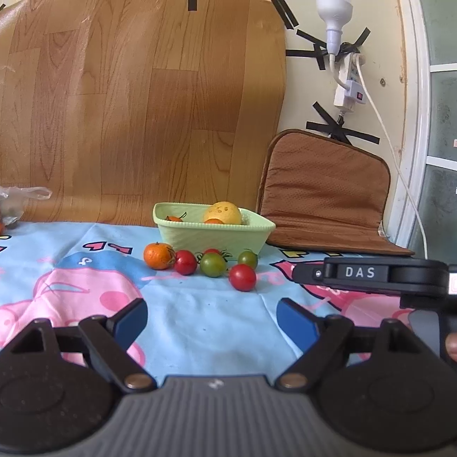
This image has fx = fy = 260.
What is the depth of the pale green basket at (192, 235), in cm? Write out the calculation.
True size ~ 15.2 cm
Edges: (157, 225), (268, 236)
Apparent size = sqrt((268 - 157)**2 + (236 - 225)**2) = 112 px
Depth = focal length * true size / apparent size = 260 * 15.2 / 112 = 35.3 cm
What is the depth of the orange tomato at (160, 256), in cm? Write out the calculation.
True size ~ 3.9 cm
Edges: (143, 256), (175, 256)
Apparent size = 175 - 143 = 32 px
Depth = focal length * true size / apparent size = 260 * 3.9 / 32 = 31.7 cm
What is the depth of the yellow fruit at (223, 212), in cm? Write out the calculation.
True size ~ 6.0 cm
Edges: (206, 210), (240, 214)
Apparent size = sqrt((240 - 206)**2 + (214 - 210)**2) = 34 px
Depth = focal length * true size / apparent size = 260 * 6.0 / 34 = 45.9 cm
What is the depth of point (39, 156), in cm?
44.7
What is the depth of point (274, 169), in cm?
53.2
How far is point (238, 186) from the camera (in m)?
0.550
